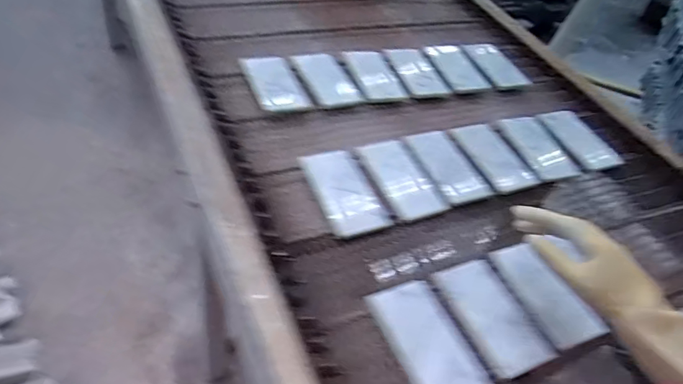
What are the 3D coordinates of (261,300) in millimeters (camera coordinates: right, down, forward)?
(-98, 133, 602)

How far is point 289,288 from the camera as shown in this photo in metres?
0.636

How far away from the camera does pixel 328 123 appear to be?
2.968 ft

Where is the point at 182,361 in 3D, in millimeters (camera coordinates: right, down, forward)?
(-433, 461, 1331)

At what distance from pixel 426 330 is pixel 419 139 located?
38.4 centimetres

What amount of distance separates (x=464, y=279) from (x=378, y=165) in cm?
25.4

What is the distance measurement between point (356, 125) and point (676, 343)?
602 mm

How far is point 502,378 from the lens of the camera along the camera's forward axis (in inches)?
23.45

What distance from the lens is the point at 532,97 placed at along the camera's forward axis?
3.981ft

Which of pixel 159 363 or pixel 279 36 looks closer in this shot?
pixel 279 36

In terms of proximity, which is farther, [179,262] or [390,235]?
[179,262]

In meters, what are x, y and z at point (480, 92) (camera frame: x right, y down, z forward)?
(0.321, -0.229, 1.132)

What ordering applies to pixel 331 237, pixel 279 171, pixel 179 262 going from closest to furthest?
1. pixel 331 237
2. pixel 279 171
3. pixel 179 262

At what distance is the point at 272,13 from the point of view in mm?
1253

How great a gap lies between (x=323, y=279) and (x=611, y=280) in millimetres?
342

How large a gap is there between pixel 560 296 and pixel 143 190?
1.513 m

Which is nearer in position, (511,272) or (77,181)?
(511,272)

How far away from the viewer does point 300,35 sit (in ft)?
4.033

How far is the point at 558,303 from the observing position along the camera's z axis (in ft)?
2.253

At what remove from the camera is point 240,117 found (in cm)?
87.0

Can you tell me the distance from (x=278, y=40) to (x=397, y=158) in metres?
0.509

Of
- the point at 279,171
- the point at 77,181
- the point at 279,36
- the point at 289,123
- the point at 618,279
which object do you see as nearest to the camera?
the point at 618,279

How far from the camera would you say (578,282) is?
523 millimetres
